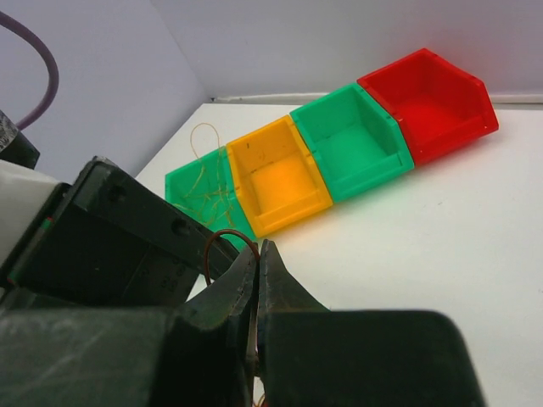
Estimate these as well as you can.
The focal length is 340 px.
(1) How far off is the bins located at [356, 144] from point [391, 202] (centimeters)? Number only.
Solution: 13.8
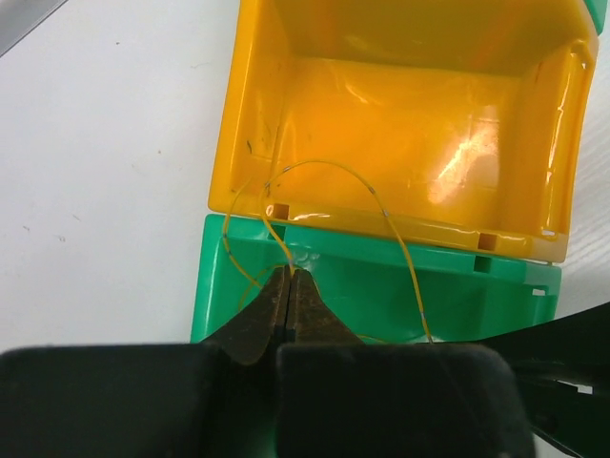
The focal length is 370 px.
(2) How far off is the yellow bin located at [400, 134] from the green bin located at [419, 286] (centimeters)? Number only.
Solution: 9.6
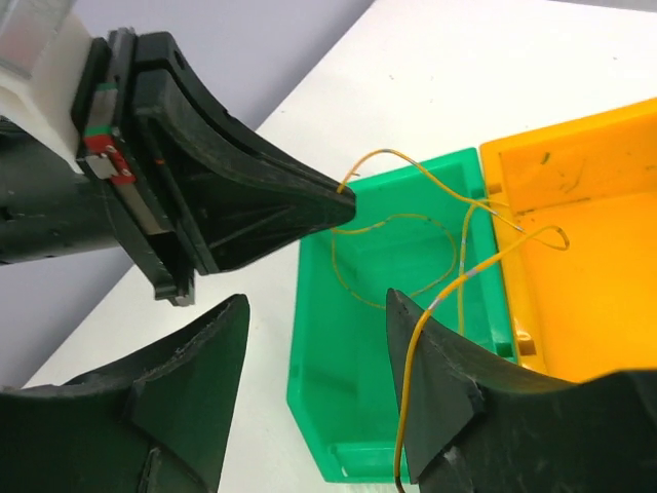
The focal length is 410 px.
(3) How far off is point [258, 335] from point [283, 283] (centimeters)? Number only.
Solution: 5.0
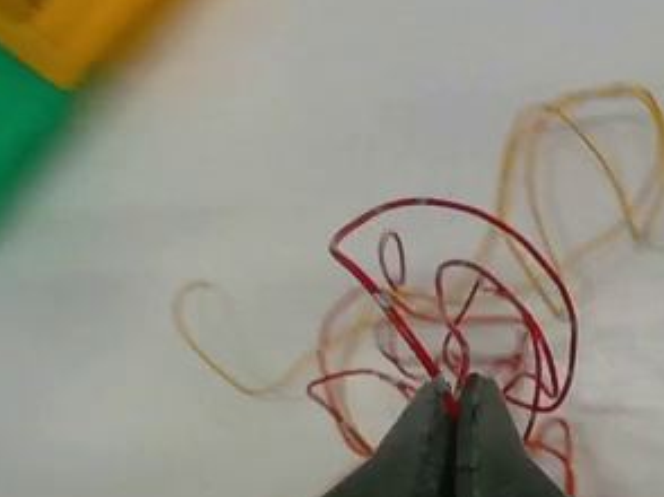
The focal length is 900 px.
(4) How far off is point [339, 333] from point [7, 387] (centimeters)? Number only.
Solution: 18.0
